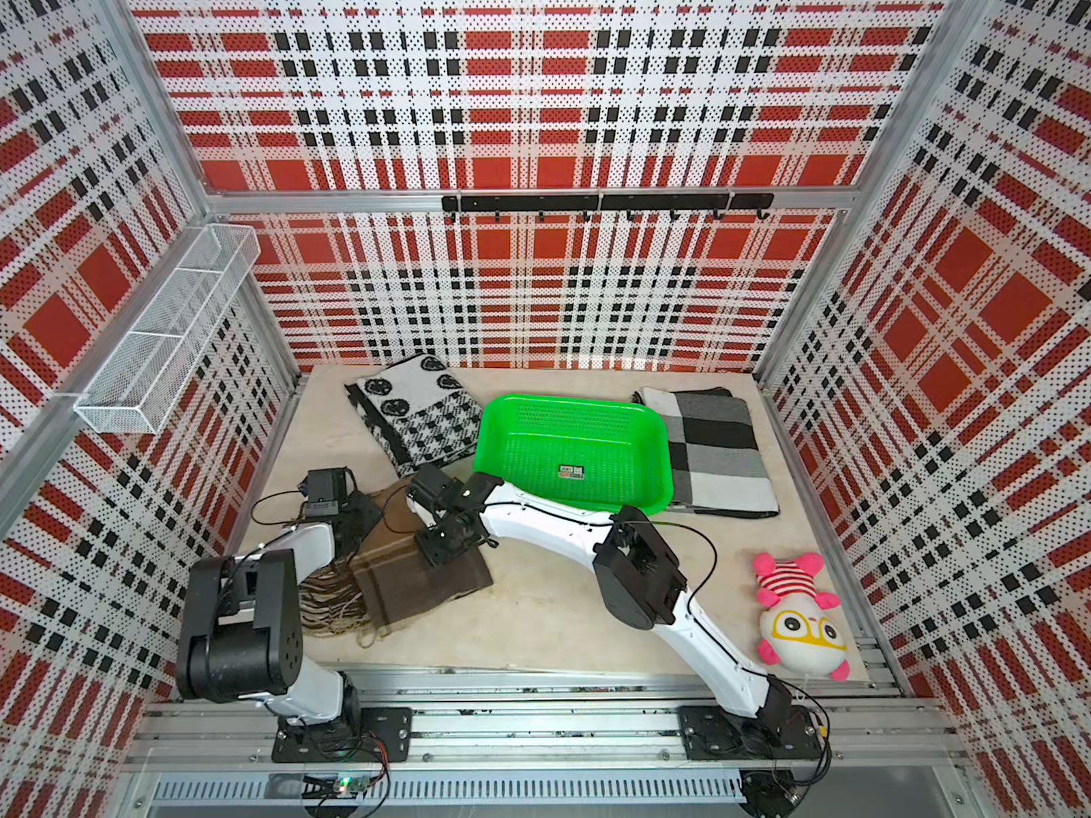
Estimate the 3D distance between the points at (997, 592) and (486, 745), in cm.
74.6
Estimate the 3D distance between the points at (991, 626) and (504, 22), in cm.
109.5
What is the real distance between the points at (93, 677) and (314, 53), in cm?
94.6
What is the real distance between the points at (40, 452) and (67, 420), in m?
0.052
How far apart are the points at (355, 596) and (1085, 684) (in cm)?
97.9
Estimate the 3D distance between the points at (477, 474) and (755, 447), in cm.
68.1
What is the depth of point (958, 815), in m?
0.696
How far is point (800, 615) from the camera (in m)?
0.788
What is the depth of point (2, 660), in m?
0.558
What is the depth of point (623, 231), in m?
0.991
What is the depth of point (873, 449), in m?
0.918
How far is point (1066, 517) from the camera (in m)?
0.600
